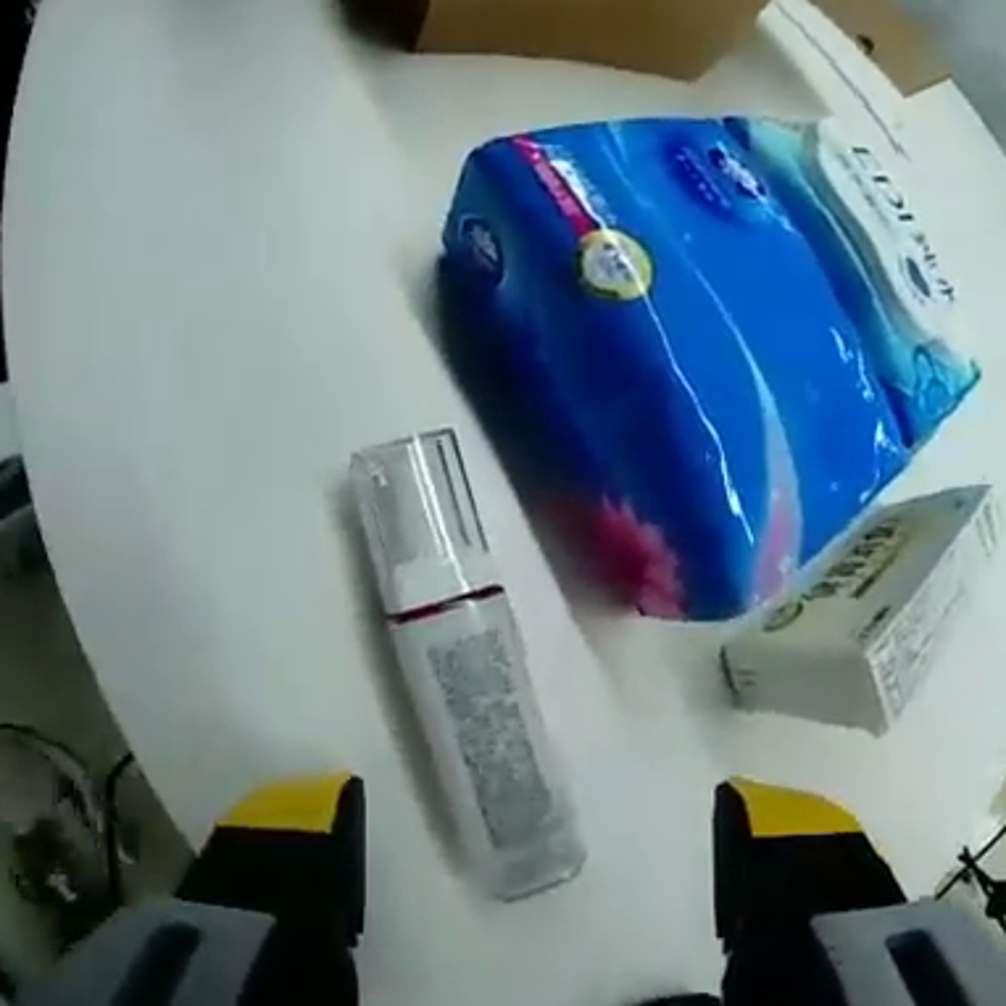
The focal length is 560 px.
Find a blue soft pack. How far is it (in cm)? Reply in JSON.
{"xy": [654, 343], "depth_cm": 11.6}
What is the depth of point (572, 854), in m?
0.130
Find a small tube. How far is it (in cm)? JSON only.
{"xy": [438, 580], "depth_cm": 12.4}
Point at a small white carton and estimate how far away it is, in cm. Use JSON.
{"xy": [836, 657], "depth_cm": 13.2}
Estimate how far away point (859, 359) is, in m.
0.139
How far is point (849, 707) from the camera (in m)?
0.133
